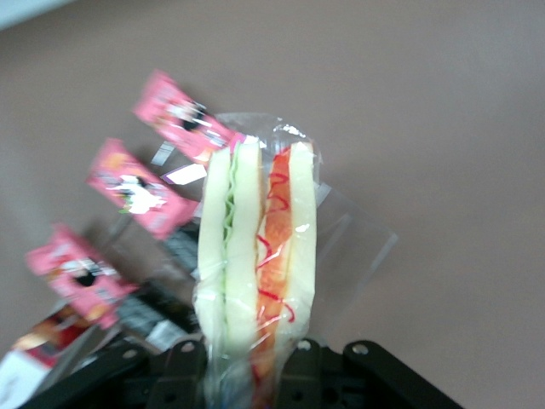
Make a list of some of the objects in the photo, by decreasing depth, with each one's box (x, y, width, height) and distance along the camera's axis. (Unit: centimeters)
1. clear plastic stand: [97, 113, 300, 230]; 42.2 cm
2. pink snack packet: [26, 224, 111, 105]; 35.4 cm
3. pink snack packet: [87, 139, 111, 101]; 35.0 cm
4. pink snack packet: [134, 70, 111, 94]; 34.9 cm

